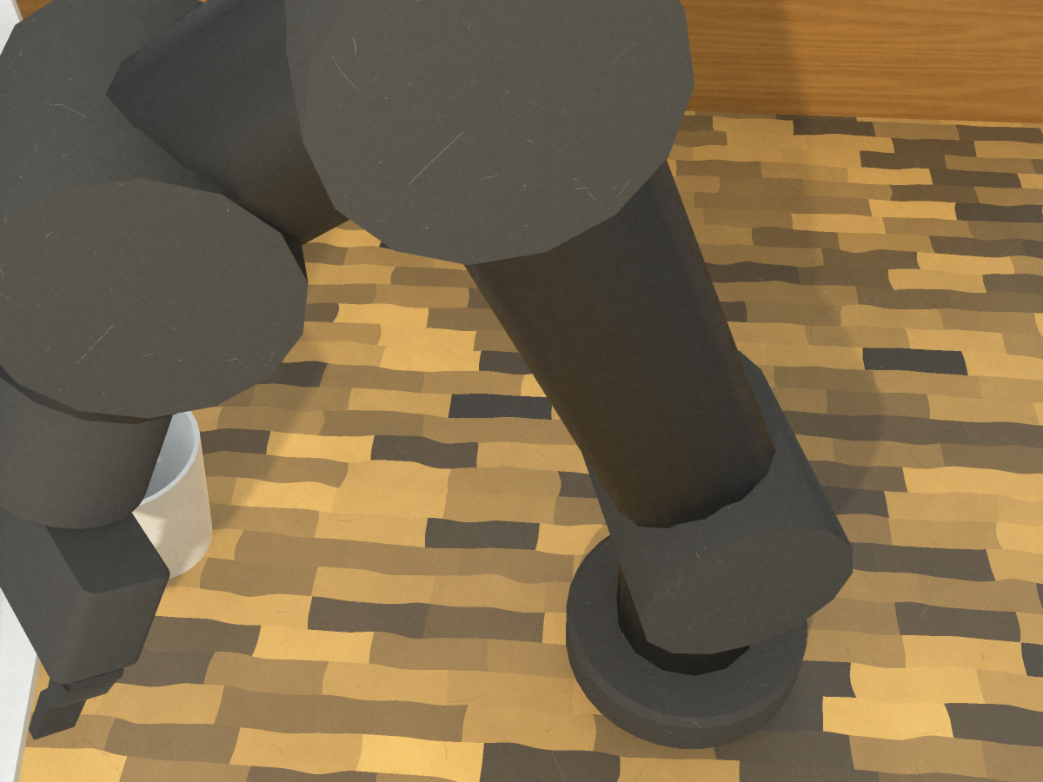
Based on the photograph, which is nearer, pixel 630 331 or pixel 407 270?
pixel 630 331

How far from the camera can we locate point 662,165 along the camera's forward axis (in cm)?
37.8

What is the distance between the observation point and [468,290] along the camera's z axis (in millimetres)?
873

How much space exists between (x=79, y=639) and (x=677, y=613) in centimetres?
25.8

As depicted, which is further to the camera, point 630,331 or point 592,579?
point 592,579

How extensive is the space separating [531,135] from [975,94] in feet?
2.641

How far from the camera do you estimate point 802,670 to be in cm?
66.1

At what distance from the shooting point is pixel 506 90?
0.959 feet

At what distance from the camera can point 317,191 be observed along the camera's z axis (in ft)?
1.127

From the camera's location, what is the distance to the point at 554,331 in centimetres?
39.6

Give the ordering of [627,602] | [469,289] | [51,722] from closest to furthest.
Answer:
[51,722], [627,602], [469,289]

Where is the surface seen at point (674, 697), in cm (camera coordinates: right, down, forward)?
(8.2, 16.5, 61.3)

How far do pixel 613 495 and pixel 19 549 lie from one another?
0.252m

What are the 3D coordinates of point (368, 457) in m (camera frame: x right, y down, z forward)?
(-0.103, 0.045, 0.768)

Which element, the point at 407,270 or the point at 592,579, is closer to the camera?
the point at 592,579

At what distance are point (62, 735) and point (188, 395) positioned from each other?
0.341 m

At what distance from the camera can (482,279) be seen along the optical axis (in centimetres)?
39.1

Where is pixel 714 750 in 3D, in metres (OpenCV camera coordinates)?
(0.107, 0.199, 0.630)

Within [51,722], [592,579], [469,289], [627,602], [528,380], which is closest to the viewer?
[51,722]

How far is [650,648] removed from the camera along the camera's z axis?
617mm

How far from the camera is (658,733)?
61.8cm

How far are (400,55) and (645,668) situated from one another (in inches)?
16.95

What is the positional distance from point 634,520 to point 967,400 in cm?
37.9
